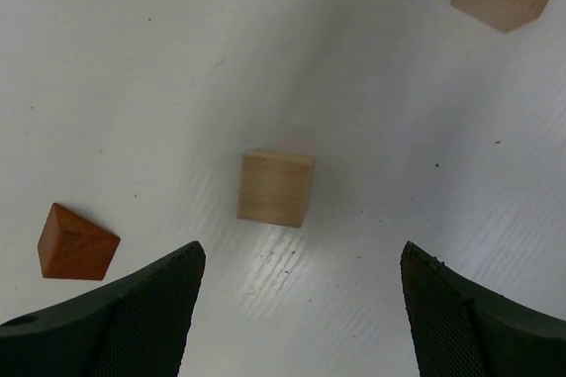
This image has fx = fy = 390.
1. Would moving the gripper rightward in the image take it from the small orange-tan block @ (274, 177) toward the red-brown block @ (76, 249)?
no
2. Suppose the frame gets spun around a half turn. Would the small orange-tan block @ (274, 177) then be to the right or left of the red-brown block @ (76, 249)?
left
3. If a loop walks image rows from top to bottom, which of the small orange-tan block @ (274, 177) or the red-brown block @ (76, 249) does it hit last?
the red-brown block
